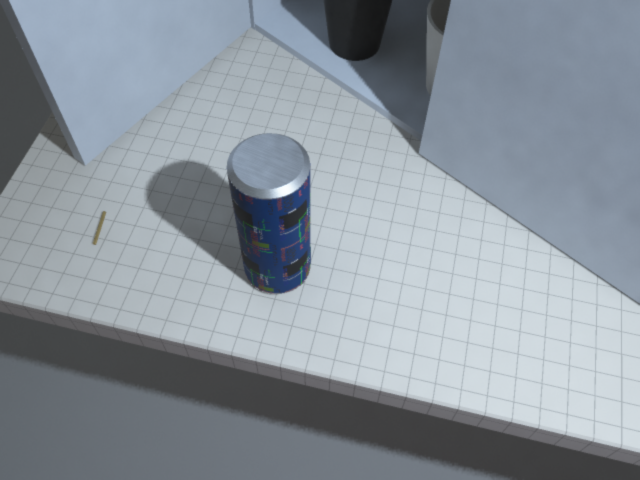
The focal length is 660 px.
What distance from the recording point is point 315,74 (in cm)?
64.3

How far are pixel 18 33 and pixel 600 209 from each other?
0.433 m

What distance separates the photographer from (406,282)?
51.9cm

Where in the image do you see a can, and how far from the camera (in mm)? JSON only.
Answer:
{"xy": [272, 210], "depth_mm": 413}

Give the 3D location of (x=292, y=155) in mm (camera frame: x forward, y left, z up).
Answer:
(415, 17, 54)

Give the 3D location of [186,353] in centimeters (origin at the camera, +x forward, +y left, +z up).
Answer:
(50.8, 10.3, -8.8)

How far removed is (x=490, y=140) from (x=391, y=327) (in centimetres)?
16.4

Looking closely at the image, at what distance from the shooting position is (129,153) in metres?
0.587

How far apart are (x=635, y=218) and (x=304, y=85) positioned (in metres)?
0.324

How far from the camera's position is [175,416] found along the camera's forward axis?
1087 mm

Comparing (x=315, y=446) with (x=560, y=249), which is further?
(x=315, y=446)

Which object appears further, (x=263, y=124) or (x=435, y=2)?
(x=263, y=124)

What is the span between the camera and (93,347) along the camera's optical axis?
115.1cm

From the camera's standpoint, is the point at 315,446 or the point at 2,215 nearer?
the point at 2,215

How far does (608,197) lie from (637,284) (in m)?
0.081

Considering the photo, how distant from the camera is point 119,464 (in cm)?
104.5

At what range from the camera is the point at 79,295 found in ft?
1.674

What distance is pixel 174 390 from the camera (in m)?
1.111
